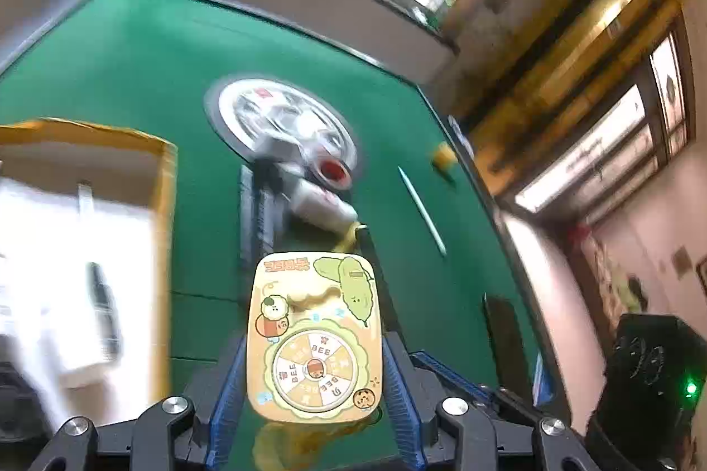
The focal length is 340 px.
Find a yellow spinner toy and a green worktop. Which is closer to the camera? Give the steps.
Yellow spinner toy: pixel (314, 340), depth: about 11.2 cm
Green worktop: pixel (139, 49), depth: about 38.4 cm
Comparison: 11.2 < 38.4
Closer: yellow spinner toy
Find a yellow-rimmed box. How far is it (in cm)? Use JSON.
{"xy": [164, 199], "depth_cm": 24.1}
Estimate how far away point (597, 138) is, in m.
2.04
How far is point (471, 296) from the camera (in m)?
0.43
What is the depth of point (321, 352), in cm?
10.9
